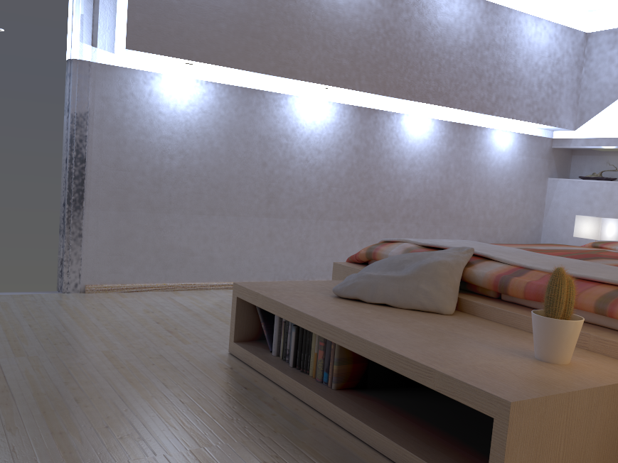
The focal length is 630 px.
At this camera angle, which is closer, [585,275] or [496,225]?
[585,275]

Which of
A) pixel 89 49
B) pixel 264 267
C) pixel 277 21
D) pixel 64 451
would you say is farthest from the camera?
pixel 264 267

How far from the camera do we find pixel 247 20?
3767 mm

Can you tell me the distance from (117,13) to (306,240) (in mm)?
1855

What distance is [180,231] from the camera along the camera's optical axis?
3937 mm

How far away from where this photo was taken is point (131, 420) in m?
1.89

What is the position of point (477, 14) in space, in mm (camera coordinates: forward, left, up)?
(4705, -1258, 1620)

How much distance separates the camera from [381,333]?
6.42ft

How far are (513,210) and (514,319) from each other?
350 centimetres

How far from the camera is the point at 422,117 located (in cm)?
483

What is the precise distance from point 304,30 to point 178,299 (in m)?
1.83

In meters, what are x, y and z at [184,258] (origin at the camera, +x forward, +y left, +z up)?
(3.97, 0.78, -0.17)

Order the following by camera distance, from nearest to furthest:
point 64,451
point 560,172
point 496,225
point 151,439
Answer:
point 64,451, point 151,439, point 496,225, point 560,172

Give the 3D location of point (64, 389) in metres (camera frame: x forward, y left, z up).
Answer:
(2.11, 0.82, -0.53)

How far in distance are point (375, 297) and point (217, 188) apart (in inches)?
74.8

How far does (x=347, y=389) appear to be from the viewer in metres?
2.16

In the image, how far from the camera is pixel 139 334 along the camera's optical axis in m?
2.86

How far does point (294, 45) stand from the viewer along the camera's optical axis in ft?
12.9

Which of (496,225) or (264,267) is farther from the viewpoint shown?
(496,225)

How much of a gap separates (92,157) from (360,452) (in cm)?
252

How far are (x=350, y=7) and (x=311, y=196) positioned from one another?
4.16 ft

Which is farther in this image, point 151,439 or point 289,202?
point 289,202

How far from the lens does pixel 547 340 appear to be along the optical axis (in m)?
1.75
